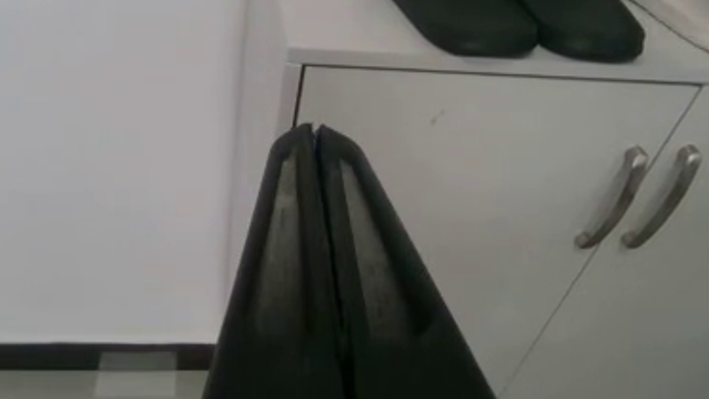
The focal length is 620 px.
depth at the spot at pixel 200,105 (centimeters)	62
the spot at pixel 310,71 depth estimate (centimeters)	31
camera-to-spot at pixel 632,94 distance (centimeters)	37
closer one (the spot at pixel 497,0, the spot at pixel 50,213)	spot at pixel 497,0
camera depth of the spot at pixel 616,198 (centimeters)	42
the spot at pixel 16,181 camera depth (centimeters)	64
